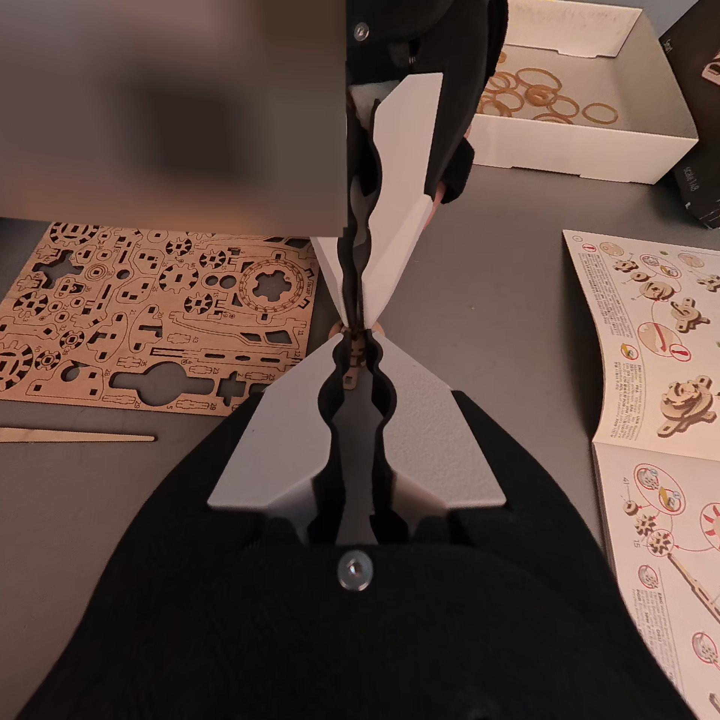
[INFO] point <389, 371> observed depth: 10.5 centimeters
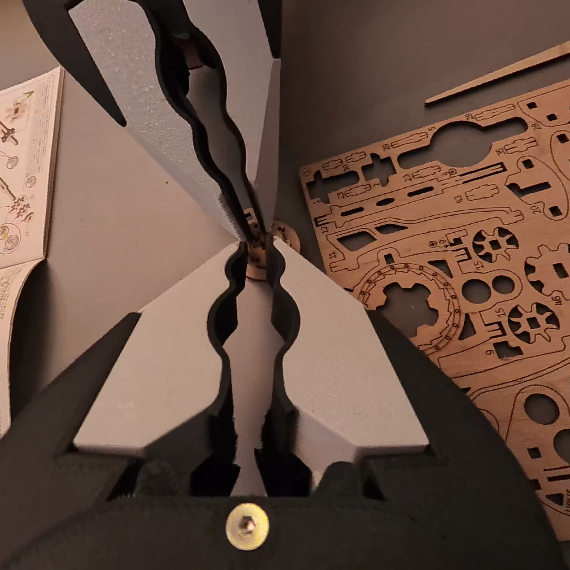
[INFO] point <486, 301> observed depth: 14.9 centimeters
